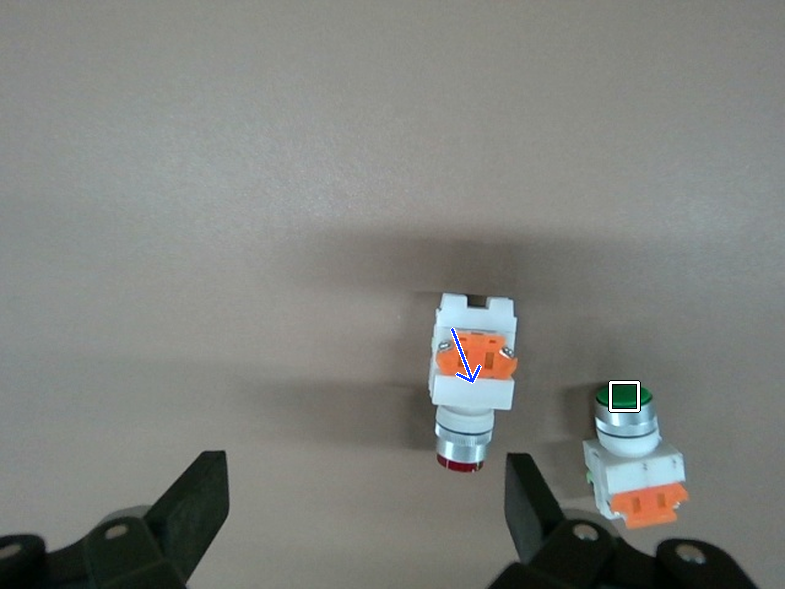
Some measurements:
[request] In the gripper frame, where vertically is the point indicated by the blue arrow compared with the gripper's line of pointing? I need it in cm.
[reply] up by 2.0 centimeters
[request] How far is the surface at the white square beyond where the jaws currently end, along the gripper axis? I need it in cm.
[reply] 6.9 centimeters
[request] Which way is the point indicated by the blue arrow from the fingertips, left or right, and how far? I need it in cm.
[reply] right by 4.5 centimeters
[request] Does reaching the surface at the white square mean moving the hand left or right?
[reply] right
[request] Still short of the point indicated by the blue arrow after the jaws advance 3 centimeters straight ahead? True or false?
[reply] true
